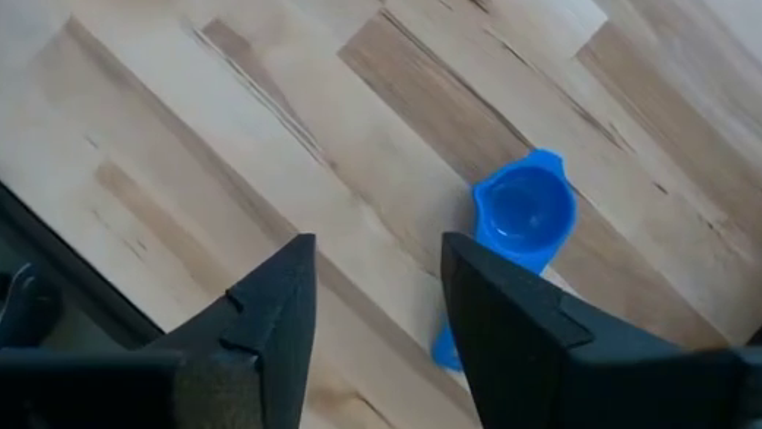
the blue cup near [524, 211] lateral side: right
end effector to the blue cup near [524, 211] axial: 0.14m
